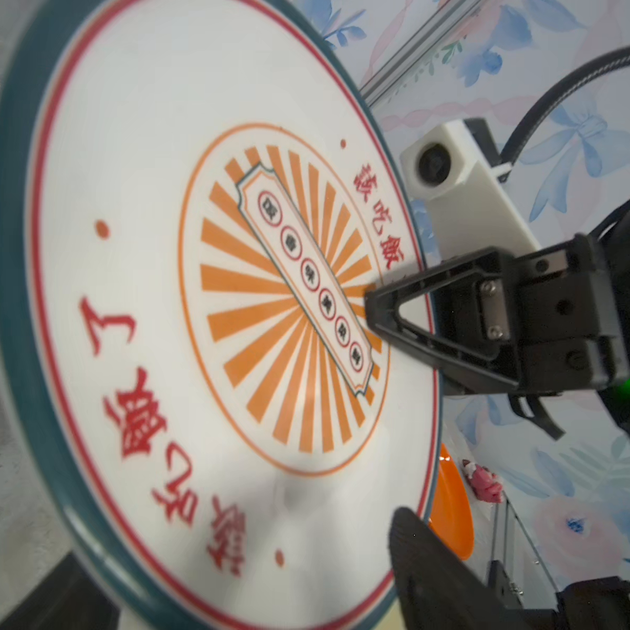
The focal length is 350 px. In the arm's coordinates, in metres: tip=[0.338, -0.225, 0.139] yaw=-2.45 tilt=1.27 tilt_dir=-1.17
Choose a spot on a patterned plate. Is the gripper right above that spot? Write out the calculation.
Patterned plate: at (193, 219)
Where the gripper would land: (85, 568)
Offset right in the picture ≈ -0.051 m, ignoring height (the point only appears right of the landing spot because of the viewpoint)
Offset up in the picture ≈ 0.046 m
Picture right, in the arm's axes = (cos(yaw), sin(yaw)) = (cos(-2.45), sin(-2.45)) = (-0.770, -0.638)
Picture up, in the arm's axes = (-sin(yaw), cos(yaw)) = (0.638, -0.770)
Move = offset right · picture right + offset up · picture up = -0.051 · (-0.770, -0.638) + 0.046 · (0.638, -0.770) = (0.069, -0.003) m
New position = tip + move = (0.338, -0.225) + (0.069, -0.003) = (0.407, -0.228) m
Length of the move = √(0.069² + (-0.003)²) = 0.069 m
Lined up (within 0.02 m)? 0.069 ≥ 0.02, so no
